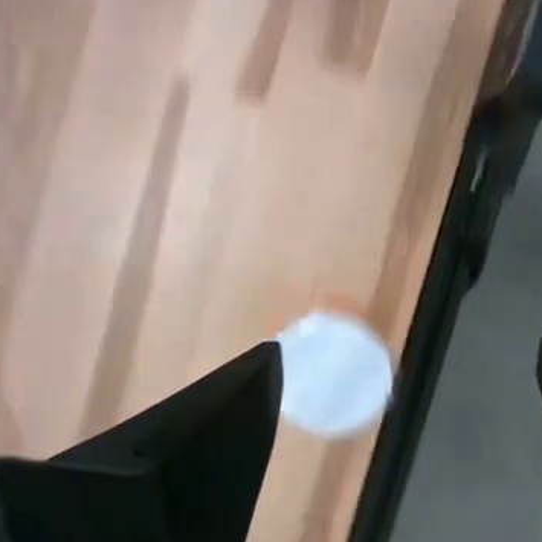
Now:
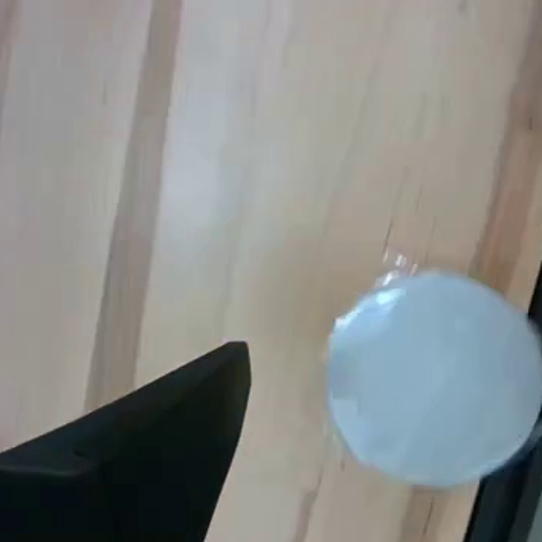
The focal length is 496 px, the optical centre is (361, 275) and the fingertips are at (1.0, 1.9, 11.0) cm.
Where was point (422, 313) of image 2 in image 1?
[325, 339]
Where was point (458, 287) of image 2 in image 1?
[352, 326]
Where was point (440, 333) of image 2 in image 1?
[336, 351]
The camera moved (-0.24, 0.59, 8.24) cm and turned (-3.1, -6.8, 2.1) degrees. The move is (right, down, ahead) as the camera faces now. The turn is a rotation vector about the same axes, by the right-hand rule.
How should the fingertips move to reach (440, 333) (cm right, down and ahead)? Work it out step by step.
In image 1: (336, 351)
Lens distortion: small
Corrected for the turn = (336, 351) rotated by (3.1, 6.8, -2.1) degrees = (397, 324)
Shift in x = 397 - 440 = -43 px
Pixels from centre = 397 - 361 = 36 px
Depth = (focal length × move right - pixels from centre × move ahead) / shift = (496 × (-0.24) - 36 × 8.24) / (-43) = (-119.04 - 296.64) / (-43) = -415.68 / (-43) = 9.7 cm
Right of the camera = (x - centre x) × depth / focal length = (440 - 361) × 9.7 / 496 = 1.5 cm
Down from the camera = (y - centre y) × depth / focal length = (333 - 275) × 9.7 / 496 = 1.1 cm
Offset = (right, down, depth) - fingertips = (1.5, 1.1, 9.7) - (1.0, 1.9, 11.0) = (0.5, -0.8, -1.3) cm
Between the fingers? maybe
